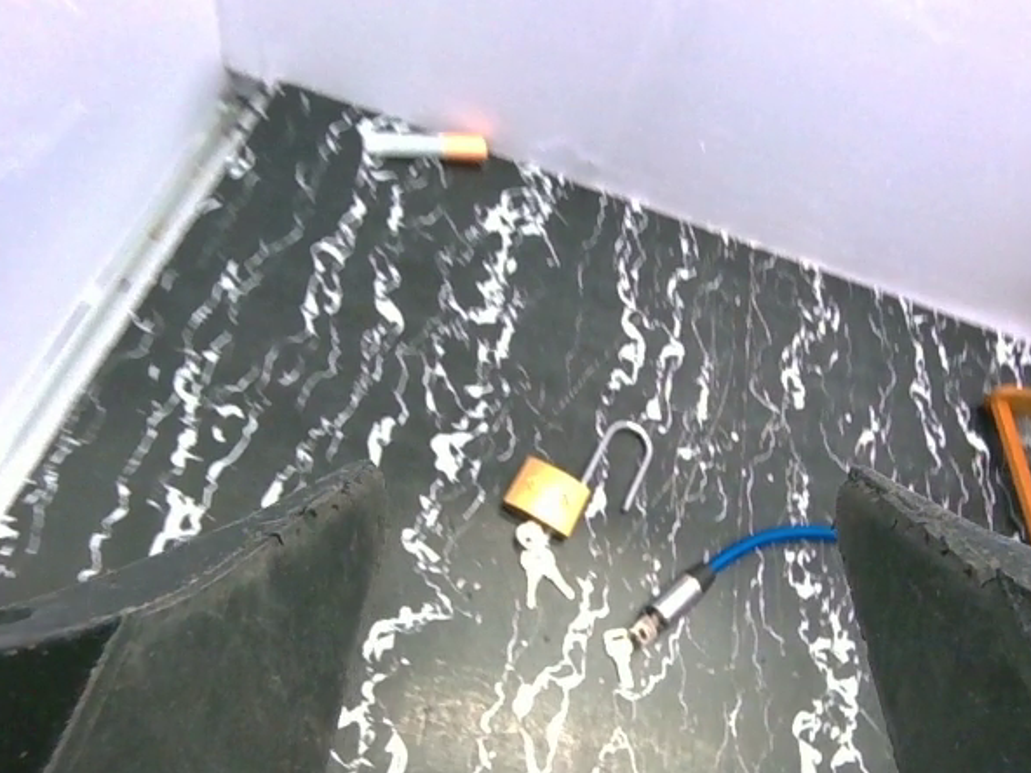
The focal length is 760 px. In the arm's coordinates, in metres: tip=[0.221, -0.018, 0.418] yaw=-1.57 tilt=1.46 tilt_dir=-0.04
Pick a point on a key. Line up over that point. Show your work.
Key: at (617, 636)
Where the gripper would land: (405, 750)
Offset right in the image ~ 0.142 m
Offset up in the image ~ 0.084 m
Image right, in the arm's axes = (cos(yaw), sin(yaw)) = (cos(-1.57), sin(-1.57)) = (0.001, -1.000)
Image up, in the arm's axes = (-sin(yaw), cos(yaw)) = (1.000, 0.001)
Move = offset right * image right + offset up * image up = 0.142 * (0.001, -1.000) + 0.084 * (1.000, 0.001) = (0.084, -0.142) m
Target = tip + move = (0.221, -0.018) + (0.084, -0.142) = (0.305, -0.160) m
Distance to move = sqrt(0.084**2 + (-0.142)**2) = 0.165 m
Lined up before moving (within 0.02 m)? 0.165 >= 0.02, so no
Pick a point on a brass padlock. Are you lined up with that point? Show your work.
Brass padlock: at (545, 495)
Where the gripper would land: (405, 750)
Offset right in the image ~ 0.078 m
Offset up in the image ~ 0.183 m
Image right, in the arm's axes = (cos(yaw), sin(yaw)) = (cos(-1.57), sin(-1.57)) = (0.001, -1.000)
Image up, in the arm's axes = (-sin(yaw), cos(yaw)) = (1.000, 0.001)
Move = offset right * image right + offset up * image up = 0.078 * (0.001, -1.000) + 0.183 * (1.000, 0.001) = (0.183, -0.078) m
Target = tip + move = (0.221, -0.018) + (0.183, -0.078) = (0.404, -0.096) m
Distance to move = sqrt(0.183**2 + (-0.078)**2) = 0.199 m
Lined up (within 0.02 m)? 0.199 >= 0.02, so no
